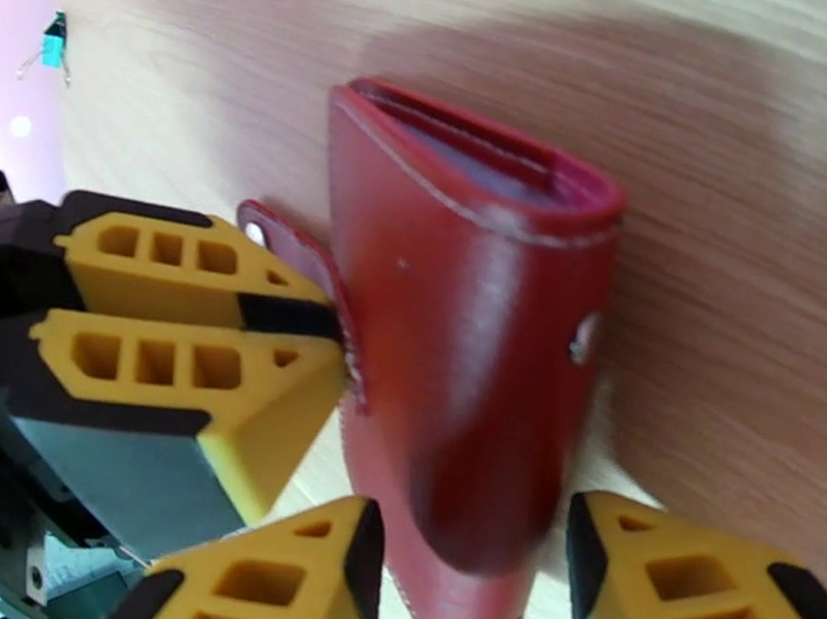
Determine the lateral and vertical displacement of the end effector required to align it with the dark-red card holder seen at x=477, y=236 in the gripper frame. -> Left by 0.1 cm and up by 5.1 cm.
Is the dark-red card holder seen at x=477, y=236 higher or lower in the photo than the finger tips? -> Higher.
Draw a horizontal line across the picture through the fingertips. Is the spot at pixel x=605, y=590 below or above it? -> Below.
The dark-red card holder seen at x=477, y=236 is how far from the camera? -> 7.1 cm.
